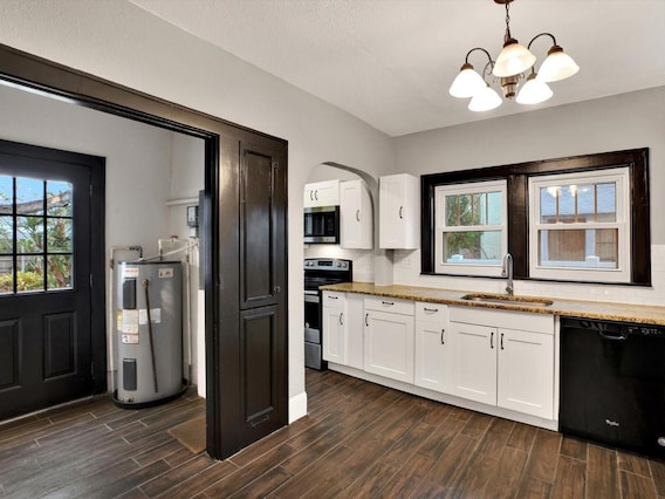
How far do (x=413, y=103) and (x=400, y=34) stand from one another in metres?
1.11

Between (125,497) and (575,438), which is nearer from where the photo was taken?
(125,497)

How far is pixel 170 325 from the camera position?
138 inches

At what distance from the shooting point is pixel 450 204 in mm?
4003

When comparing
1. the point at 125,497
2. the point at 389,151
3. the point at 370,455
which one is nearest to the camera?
the point at 125,497

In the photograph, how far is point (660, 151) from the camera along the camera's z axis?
282 cm

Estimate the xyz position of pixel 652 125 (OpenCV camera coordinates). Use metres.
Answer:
(2.56, -0.99, 2.85)

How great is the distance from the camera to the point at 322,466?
236cm

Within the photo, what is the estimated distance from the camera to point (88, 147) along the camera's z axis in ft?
11.2

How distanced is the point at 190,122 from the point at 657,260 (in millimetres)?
3591

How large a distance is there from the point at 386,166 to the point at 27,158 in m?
3.29

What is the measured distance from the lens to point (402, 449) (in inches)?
101

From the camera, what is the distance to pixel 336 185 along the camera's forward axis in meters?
4.39

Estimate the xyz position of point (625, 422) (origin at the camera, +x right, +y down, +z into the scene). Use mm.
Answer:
(2006, 1181, 2445)

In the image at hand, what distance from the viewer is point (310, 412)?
3127 mm

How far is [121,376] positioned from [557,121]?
4.51 metres

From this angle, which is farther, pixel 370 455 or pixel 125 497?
pixel 370 455

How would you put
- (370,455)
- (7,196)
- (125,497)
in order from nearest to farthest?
(125,497) → (370,455) → (7,196)

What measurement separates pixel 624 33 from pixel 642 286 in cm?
191

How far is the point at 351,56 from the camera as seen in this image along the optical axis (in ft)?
8.26

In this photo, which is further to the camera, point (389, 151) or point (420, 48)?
point (389, 151)

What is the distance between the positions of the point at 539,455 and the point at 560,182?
89.8 inches

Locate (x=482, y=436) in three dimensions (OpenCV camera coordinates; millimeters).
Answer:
(1130, 1400, 2721)
